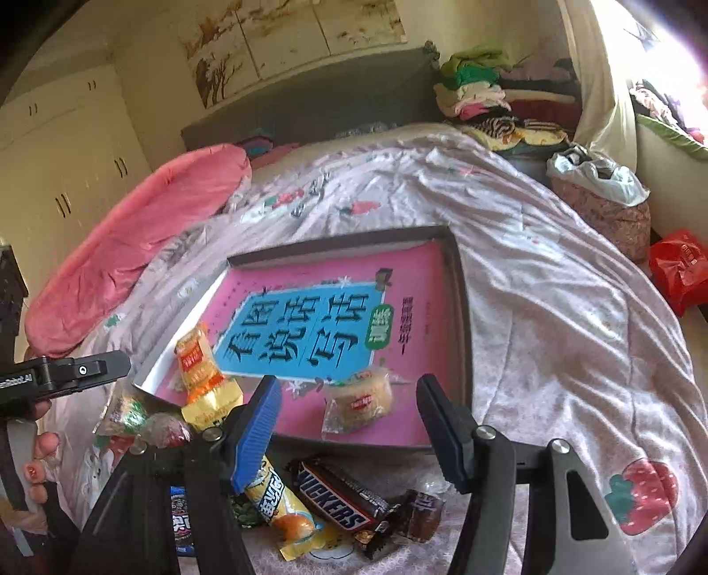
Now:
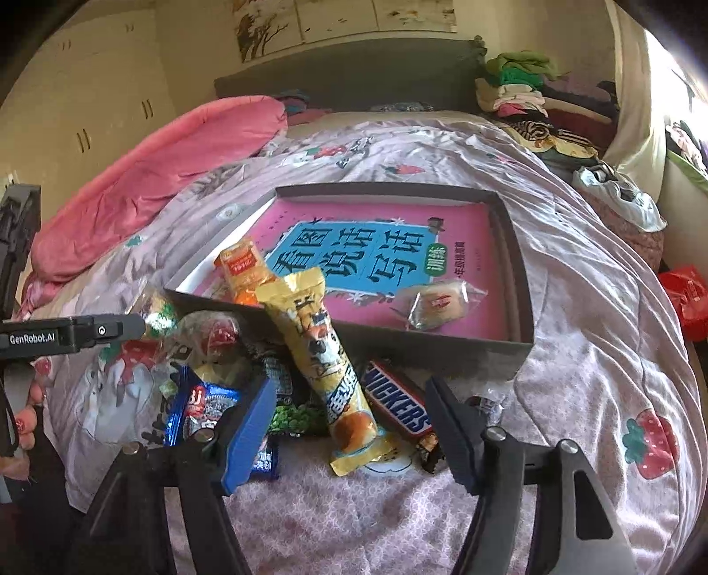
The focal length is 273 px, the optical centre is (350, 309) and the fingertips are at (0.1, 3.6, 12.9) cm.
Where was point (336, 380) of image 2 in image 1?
[260, 491]
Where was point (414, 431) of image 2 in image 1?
[347, 528]
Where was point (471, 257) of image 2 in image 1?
[419, 316]
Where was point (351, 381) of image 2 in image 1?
[276, 489]
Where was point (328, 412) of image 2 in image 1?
[262, 515]
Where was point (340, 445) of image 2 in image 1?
[281, 538]
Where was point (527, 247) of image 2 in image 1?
[488, 286]
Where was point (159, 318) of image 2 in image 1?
[131, 417]
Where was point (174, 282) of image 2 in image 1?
[139, 379]
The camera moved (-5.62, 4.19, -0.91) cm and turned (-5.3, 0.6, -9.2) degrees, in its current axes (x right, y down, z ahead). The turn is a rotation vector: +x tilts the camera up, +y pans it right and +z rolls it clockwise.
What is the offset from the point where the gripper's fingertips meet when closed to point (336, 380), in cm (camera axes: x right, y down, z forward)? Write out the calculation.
In image 1: (260, 491)
Lens distortion: too large to triangulate
Estimated depth ≈ 13.3 cm
Right of the camera = (x - centre x) × depth / focal length = (336 - 350) × 13.3 / 273 = -0.7 cm
Down from the camera = (y - centre y) × depth / focal length = (380 - 309) × 13.3 / 273 = 3.5 cm
Offset = (right, down, depth) - fingertips = (-0.7, 3.5, 13.3) - (0.1, 3.6, 12.9) = (-0.8, -0.1, 0.4) cm
If I closed now, would that point be between the fingertips? yes
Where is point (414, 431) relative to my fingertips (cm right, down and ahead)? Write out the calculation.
In image 1: (347, 528)
Lens distortion: too large to triangulate
Estimated depth ≈ 13.5 cm
Right of the camera ≈ 3.5 cm
Down from the camera ≈ 6.7 cm
Offset = (right, down, depth) - fingertips = (3.5, 6.7, 13.5) - (0.1, 3.6, 12.9) = (3.4, 3.1, 0.6) cm
If I closed now, would that point be between the fingertips? no
